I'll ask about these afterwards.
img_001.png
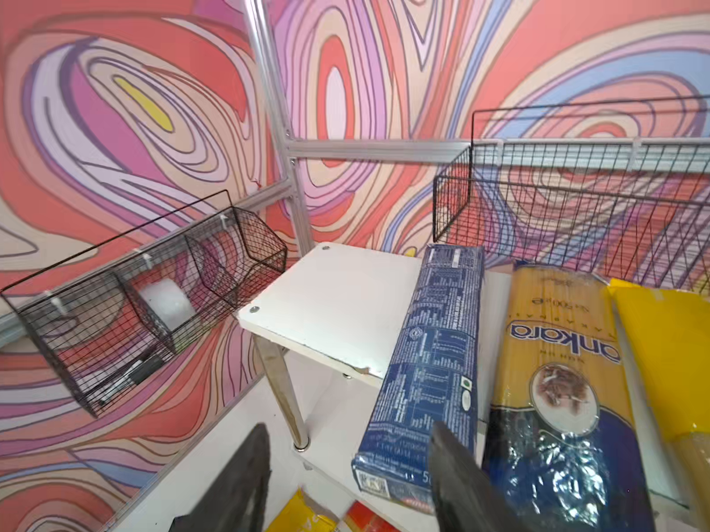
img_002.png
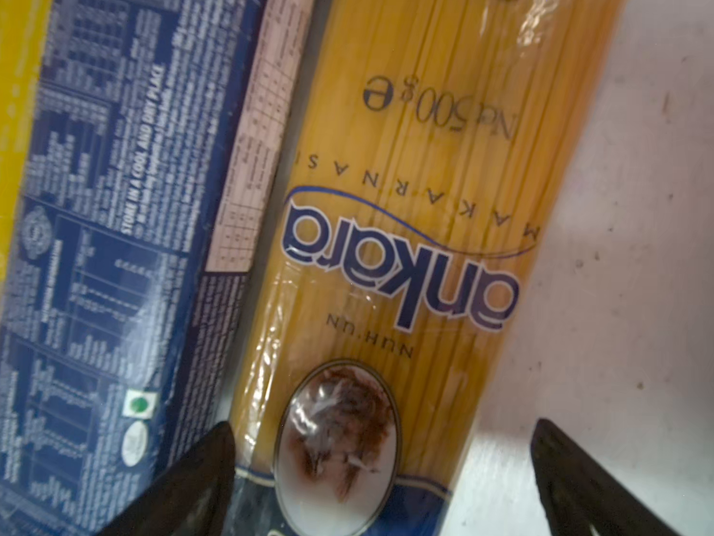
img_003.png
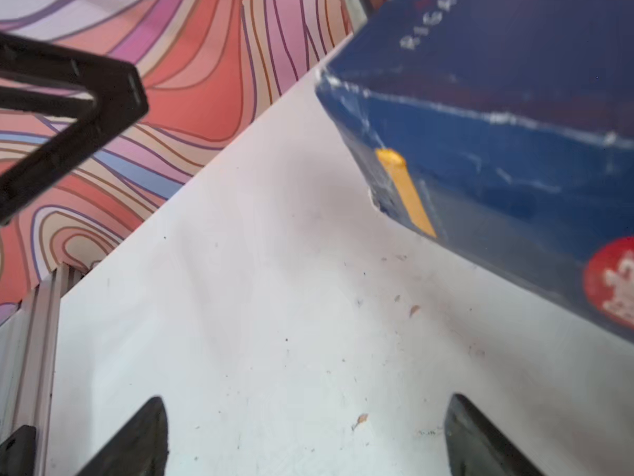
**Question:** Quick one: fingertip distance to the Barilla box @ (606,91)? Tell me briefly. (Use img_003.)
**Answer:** It's 10.0 cm.

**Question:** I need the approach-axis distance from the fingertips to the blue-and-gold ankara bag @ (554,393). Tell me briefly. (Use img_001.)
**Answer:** 8.7 cm.

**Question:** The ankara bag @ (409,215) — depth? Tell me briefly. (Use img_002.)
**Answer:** About 9.4 cm from the camera.

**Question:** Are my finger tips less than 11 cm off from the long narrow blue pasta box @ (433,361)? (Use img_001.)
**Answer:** No

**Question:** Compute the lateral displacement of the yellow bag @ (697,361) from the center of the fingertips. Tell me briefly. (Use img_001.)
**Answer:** 25.2 cm to the right, more or less.

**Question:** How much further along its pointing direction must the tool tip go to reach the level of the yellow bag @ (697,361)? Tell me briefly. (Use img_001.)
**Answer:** I'd say 9.6 cm.

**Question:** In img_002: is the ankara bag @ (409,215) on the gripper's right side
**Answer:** Yes

